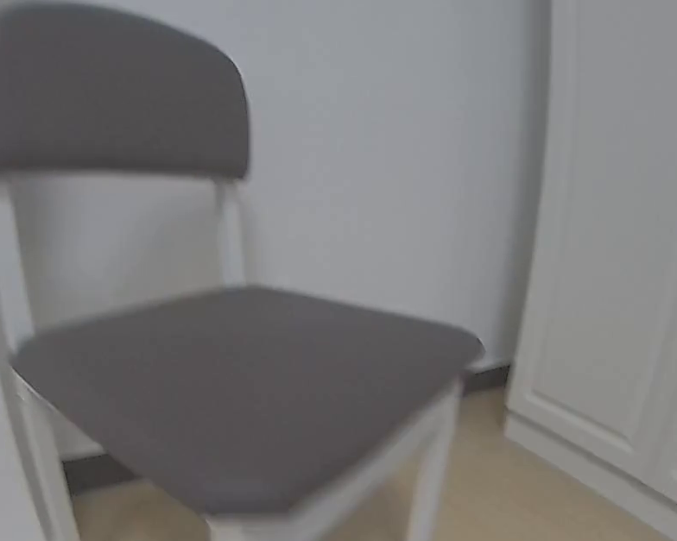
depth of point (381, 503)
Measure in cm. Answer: I'd estimate 80.9cm.
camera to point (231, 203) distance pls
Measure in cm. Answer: Close to 67.2cm.
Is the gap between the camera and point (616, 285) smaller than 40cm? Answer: no
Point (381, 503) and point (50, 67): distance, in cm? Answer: I get 88.2cm.
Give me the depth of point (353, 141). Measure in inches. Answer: It's roughly 37.7in from the lens.
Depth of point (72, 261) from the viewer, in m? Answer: 0.691m.
